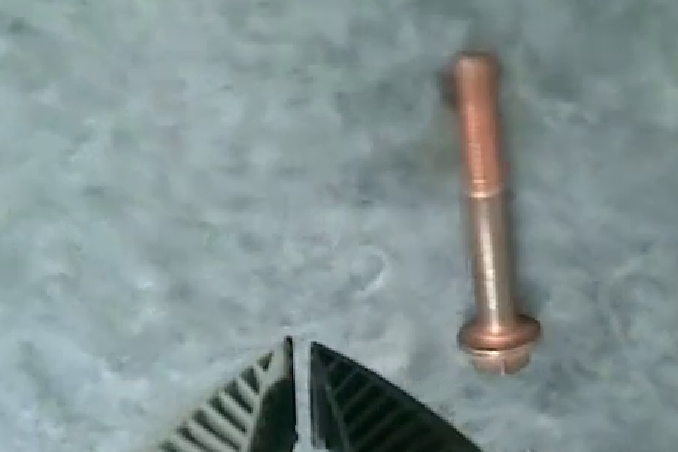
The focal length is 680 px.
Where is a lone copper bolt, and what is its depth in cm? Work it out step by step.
Pixel: (484, 213)
Opposite edges: (489, 54), (500, 370)
Span in the image = sqrt((500 - 489)^2 + (370 - 54)^2) = 316 px
Physical span ≈ 7.3 cm
Distance = focal length * physical span / span in the image = 680 * 7.3 / 316 = 15.7 cm
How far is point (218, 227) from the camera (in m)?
0.152
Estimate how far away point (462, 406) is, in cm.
17.6
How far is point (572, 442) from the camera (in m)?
0.183
